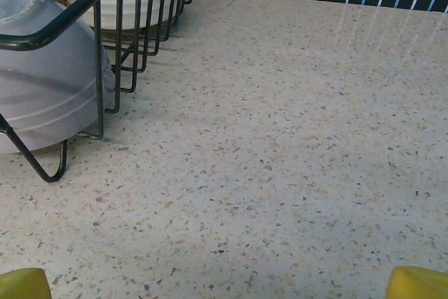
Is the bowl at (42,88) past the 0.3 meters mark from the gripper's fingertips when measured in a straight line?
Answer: No
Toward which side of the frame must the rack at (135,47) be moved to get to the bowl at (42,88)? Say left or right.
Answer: left
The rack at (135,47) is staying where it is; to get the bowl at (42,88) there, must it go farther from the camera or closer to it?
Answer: farther
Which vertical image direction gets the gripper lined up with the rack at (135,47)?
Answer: up
